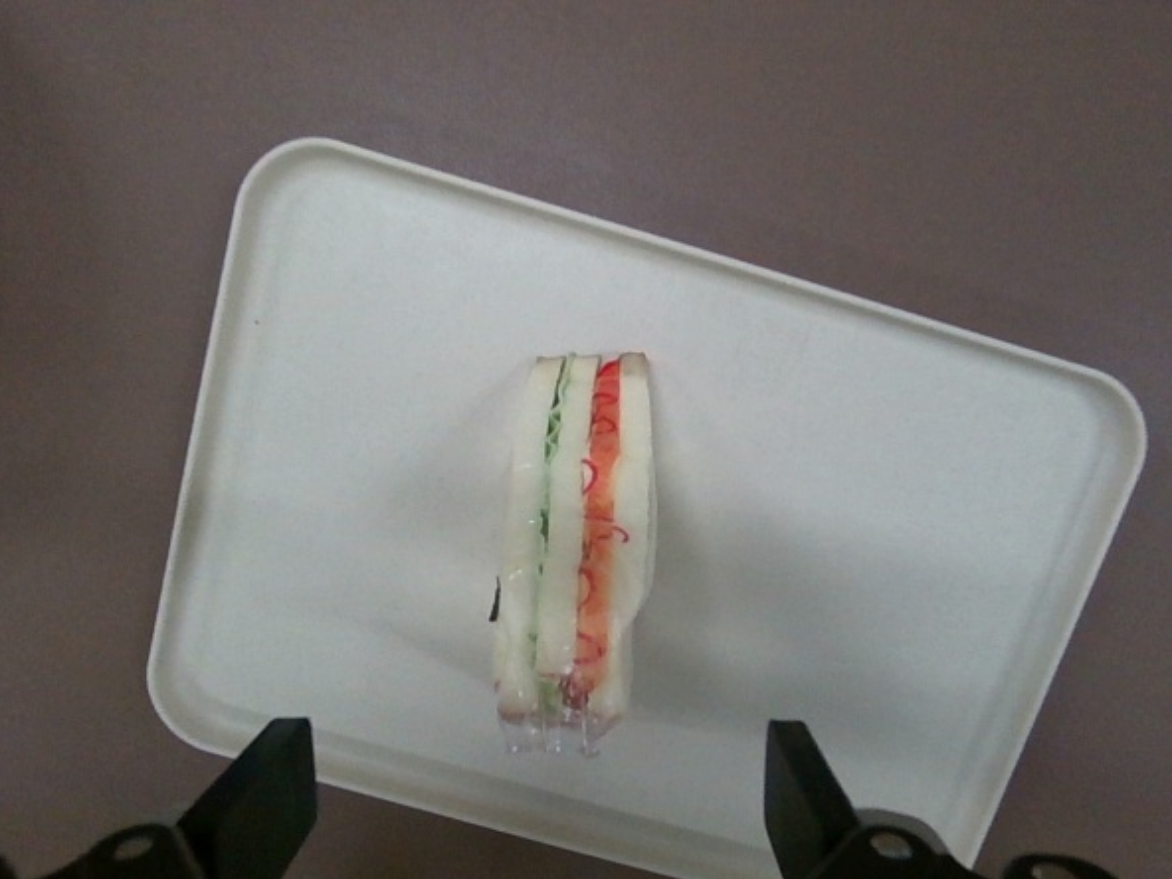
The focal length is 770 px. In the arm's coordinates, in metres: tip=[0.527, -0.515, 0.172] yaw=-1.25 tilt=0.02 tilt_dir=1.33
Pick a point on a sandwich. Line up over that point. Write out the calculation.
Sandwich: pixel (581, 563)
Going straight down, the gripper lands at: (569, 608)
Error right in the image ≈ 0.004 m
Error up in the image ≈ 0.012 m
Image right, in the arm's axes = (cos(yaw), sin(yaw)) = (cos(-1.25), sin(-1.25)) = (0.315, -0.949)
Image up, in the arm's axes = (-sin(yaw), cos(yaw)) = (0.949, 0.315)
Move = error right * image right + error up * image up = 0.004 * (0.315, -0.949) + 0.012 * (0.949, 0.315) = (0.013, 0.000) m
Goal = tip + move = (0.527, -0.515) + (0.013, 0.000) = (0.540, -0.515) m
Length of the move = sqrt(0.013^2 + 0.000^2) = 0.013 m
Lined up before the move (within 0.02 m)? 0.013 < 0.02, so yes
